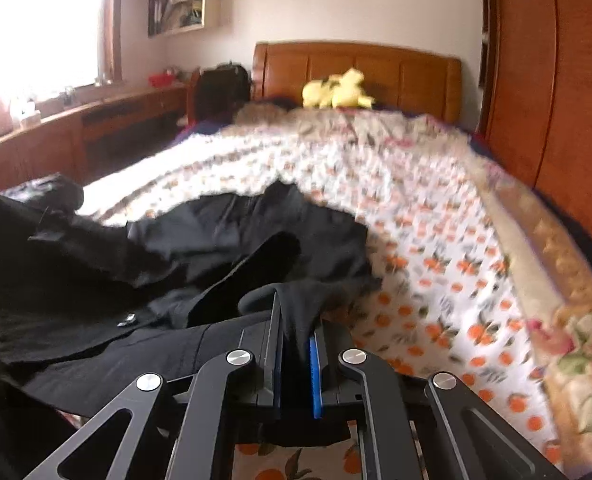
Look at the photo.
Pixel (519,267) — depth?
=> The camera is 0.41m from pixel (519,267).
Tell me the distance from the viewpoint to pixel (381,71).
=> 1.65m or so.
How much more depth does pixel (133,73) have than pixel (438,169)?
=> By about 0.83m.
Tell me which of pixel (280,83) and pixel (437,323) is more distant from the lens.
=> The farther one is pixel (280,83).
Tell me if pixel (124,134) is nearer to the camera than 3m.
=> yep
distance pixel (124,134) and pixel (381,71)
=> Roughly 1.69m.
